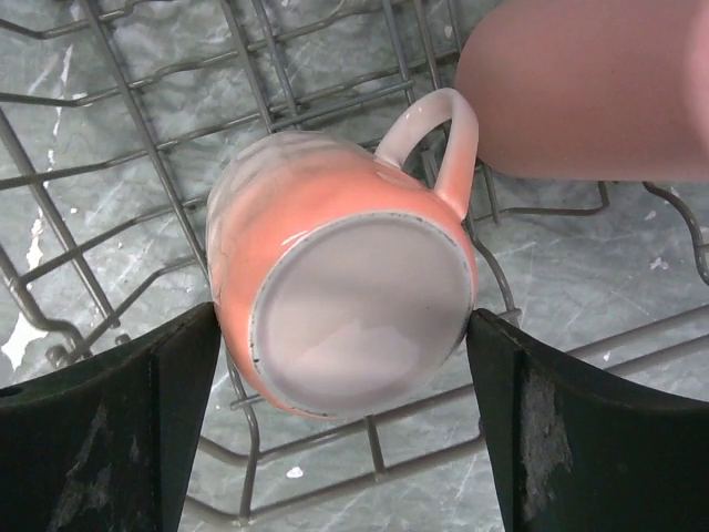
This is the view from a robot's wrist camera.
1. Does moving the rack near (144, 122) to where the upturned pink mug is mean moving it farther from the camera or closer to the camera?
closer
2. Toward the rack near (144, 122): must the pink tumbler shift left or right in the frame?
left
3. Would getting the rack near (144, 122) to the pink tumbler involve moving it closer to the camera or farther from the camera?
closer
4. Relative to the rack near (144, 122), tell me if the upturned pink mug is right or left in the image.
right
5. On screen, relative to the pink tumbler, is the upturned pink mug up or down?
down
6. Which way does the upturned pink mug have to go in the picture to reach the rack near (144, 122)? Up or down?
up
